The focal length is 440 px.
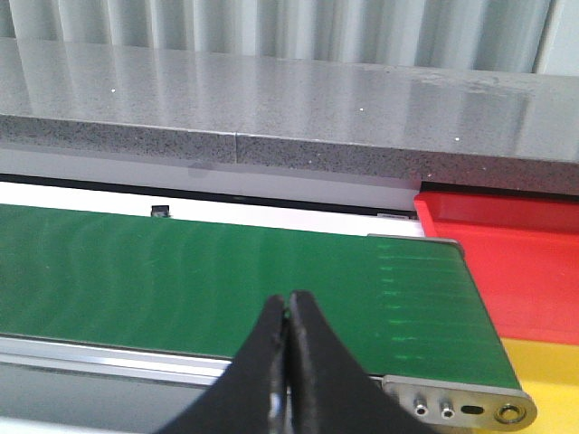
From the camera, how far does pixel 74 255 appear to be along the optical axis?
0.334 meters

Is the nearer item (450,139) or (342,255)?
(342,255)

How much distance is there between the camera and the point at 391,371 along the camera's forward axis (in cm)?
24.8

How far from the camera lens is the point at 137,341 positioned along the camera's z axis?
260mm

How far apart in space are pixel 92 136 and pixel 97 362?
361 millimetres

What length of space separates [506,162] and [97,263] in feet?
1.380

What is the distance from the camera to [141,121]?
545 millimetres

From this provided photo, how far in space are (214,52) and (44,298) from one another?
0.820 m

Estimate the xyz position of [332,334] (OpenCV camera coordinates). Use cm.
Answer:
(0.9, 2.6, 9.1)

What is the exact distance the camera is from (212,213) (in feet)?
1.790

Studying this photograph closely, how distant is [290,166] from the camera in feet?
1.739

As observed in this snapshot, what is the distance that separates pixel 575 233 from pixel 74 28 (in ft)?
3.391

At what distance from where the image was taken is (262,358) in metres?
0.082

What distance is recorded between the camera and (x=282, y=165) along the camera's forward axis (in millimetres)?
531

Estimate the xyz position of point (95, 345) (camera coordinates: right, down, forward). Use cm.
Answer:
(-10.9, 8.0, 25.7)

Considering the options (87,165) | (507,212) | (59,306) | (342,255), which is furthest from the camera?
(87,165)

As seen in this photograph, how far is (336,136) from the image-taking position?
52.8 centimetres

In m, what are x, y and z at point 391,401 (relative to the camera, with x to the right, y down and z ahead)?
(0.016, 0.030, 0.068)

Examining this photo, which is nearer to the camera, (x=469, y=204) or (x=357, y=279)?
(x=357, y=279)

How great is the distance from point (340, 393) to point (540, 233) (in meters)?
0.534

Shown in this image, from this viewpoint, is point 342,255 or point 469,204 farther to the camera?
point 469,204

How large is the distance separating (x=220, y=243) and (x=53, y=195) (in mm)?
330

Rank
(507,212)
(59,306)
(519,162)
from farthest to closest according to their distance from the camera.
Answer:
(507,212)
(519,162)
(59,306)
